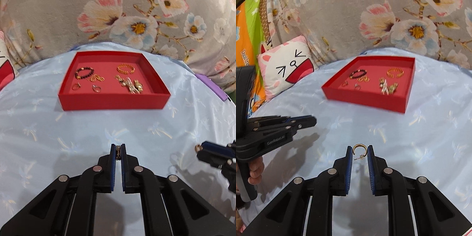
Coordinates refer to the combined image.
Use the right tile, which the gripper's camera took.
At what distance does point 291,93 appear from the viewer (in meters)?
0.484

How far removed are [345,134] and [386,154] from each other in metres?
0.093

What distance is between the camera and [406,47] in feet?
1.290

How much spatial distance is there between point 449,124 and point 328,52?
0.678 m

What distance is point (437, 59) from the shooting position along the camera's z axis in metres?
0.358

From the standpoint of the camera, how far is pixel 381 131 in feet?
0.705

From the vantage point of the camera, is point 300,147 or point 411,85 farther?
point 411,85

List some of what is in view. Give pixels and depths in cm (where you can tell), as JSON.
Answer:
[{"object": "blue cloth", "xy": [441, 145], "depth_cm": 15.5}, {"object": "gold hoop earring", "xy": [358, 150]}]

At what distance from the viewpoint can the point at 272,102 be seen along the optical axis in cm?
48.3

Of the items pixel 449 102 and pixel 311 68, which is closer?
pixel 449 102

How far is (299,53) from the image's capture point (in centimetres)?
52.7

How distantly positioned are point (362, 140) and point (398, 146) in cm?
6.7

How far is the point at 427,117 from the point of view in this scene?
0.692 ft

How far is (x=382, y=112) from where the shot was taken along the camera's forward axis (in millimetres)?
254

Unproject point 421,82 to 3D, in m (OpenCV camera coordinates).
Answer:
(0.214, -0.116, 0.302)

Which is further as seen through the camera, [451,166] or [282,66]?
[282,66]

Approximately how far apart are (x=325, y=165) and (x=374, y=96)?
17.4 cm

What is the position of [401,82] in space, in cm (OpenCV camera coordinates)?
(14.4, -11.0, 31.1)
